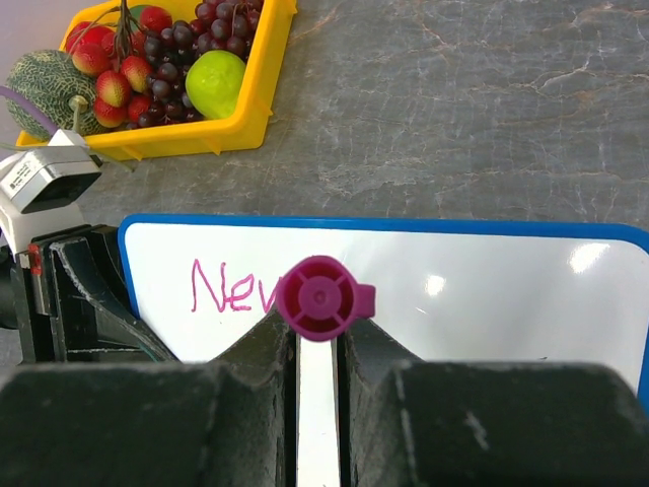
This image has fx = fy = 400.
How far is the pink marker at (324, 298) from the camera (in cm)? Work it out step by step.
Physical size ≈ 1.5 cm
Edges: (293, 267), (350, 324)
Apparent size = √((350 − 293)² + (324 − 267)²) = 81 px
Depth = focal length × physical size ÷ apparent size = 400 × 1.5 ÷ 81 = 7.4 cm
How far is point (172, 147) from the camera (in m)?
0.459
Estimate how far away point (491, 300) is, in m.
0.179
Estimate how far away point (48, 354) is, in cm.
26.7
